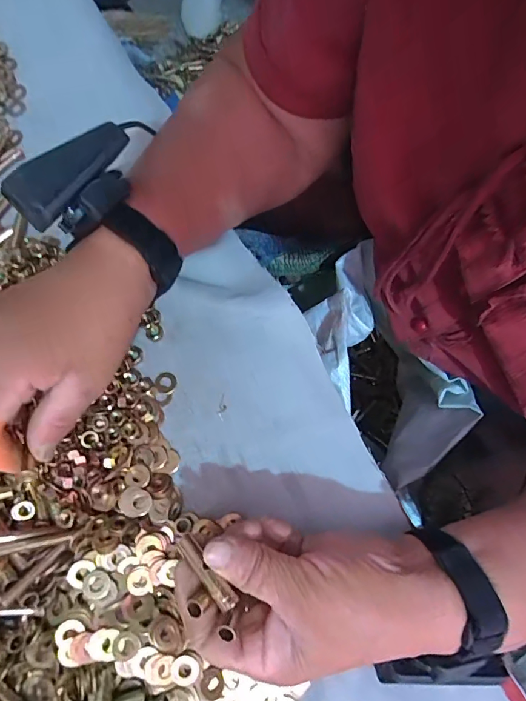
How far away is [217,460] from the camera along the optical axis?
29.4cm

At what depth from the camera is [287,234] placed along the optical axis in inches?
17.33

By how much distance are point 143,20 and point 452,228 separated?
3.811 ft

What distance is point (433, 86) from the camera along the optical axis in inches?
9.17

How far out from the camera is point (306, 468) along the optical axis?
292 millimetres

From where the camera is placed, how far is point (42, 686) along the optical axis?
0.25m

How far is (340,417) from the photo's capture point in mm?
303

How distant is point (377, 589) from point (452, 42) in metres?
0.27

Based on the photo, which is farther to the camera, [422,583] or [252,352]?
[252,352]

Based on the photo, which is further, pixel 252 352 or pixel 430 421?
pixel 430 421

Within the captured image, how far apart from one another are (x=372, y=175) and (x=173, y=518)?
271 mm

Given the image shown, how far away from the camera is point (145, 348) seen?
0.32 meters

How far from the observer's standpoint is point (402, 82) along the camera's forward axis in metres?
0.24

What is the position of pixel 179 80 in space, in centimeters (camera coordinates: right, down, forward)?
(-19.9, -63.6, 104.9)

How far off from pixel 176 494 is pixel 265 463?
0.216 feet

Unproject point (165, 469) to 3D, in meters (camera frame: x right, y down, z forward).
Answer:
(-0.070, 0.085, 0.292)

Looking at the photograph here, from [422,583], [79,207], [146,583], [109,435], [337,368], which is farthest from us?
[337,368]

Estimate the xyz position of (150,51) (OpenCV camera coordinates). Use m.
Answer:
(-0.273, -0.720, 1.076)

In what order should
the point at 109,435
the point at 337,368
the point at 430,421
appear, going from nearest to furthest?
the point at 109,435, the point at 337,368, the point at 430,421

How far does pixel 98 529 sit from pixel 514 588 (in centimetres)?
24.7

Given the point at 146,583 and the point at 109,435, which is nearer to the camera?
the point at 146,583

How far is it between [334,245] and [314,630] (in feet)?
1.24

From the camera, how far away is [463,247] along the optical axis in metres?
0.28
